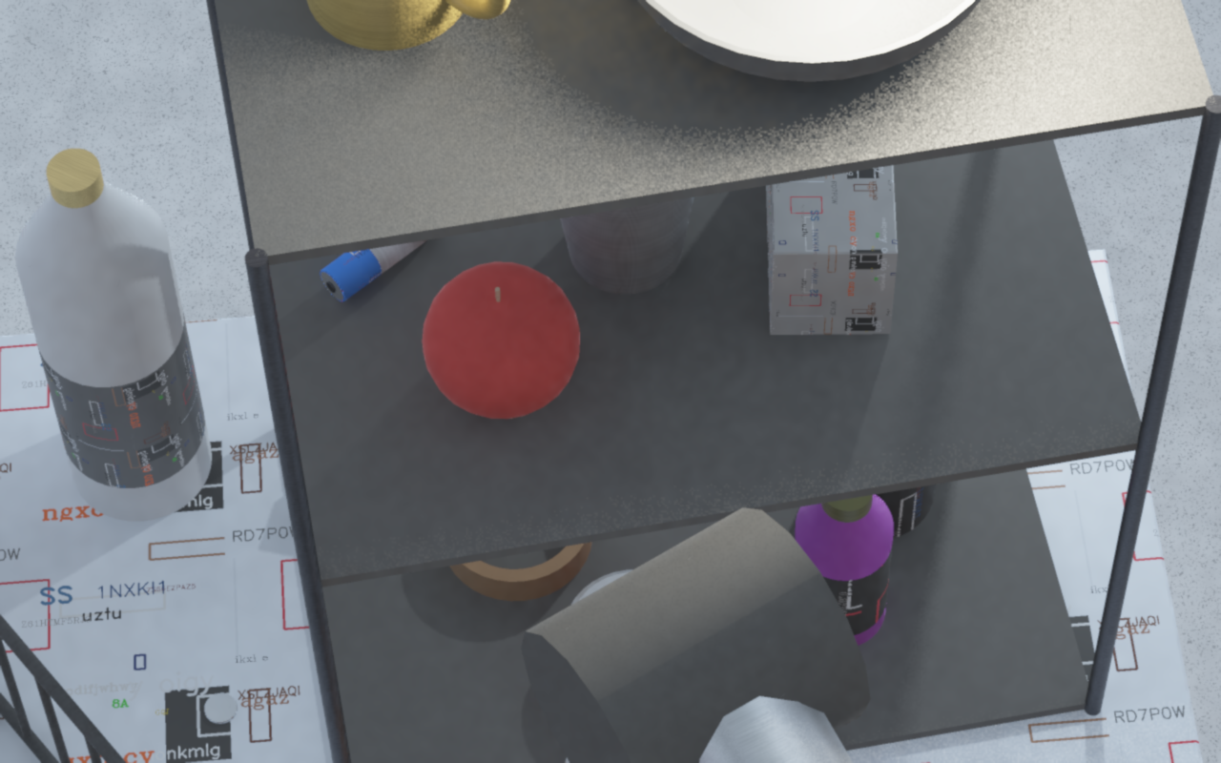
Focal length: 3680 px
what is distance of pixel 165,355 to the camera 2.16 m
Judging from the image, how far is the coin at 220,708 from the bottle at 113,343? 0.24 m
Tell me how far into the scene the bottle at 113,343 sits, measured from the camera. 2.12 m
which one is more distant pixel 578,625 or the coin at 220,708 The coin at 220,708
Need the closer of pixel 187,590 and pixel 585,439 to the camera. Pixel 585,439
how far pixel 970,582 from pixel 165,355 0.51 m
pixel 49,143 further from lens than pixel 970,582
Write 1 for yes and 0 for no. 1
